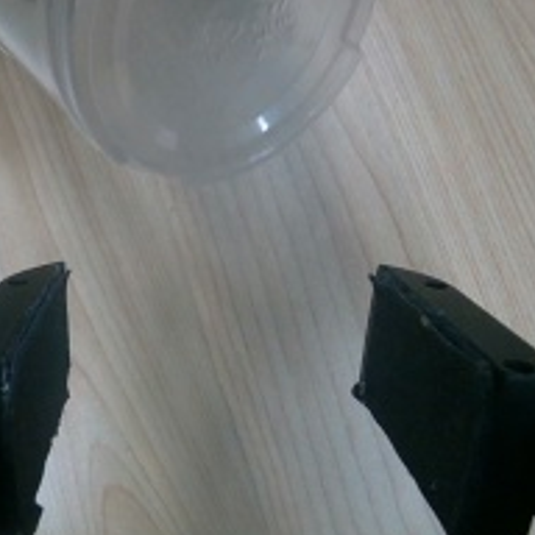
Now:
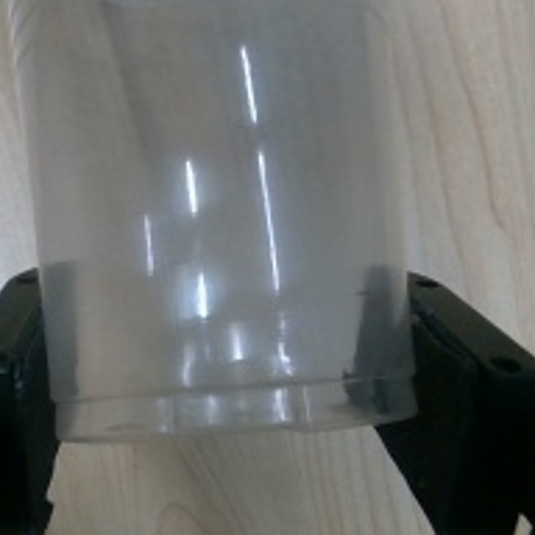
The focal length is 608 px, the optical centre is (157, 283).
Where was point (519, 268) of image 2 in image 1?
hidden
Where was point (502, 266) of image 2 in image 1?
hidden
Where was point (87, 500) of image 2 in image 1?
out of view
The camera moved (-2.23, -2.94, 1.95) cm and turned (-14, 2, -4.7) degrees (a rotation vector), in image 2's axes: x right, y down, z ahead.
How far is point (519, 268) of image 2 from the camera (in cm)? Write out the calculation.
Match in image 1: hidden, so can't triangulate
Depth by eye ≈ 20.1 cm
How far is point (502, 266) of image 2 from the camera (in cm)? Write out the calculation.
Match in image 1: hidden, so can't triangulate
Depth by eye ≈ 20.0 cm
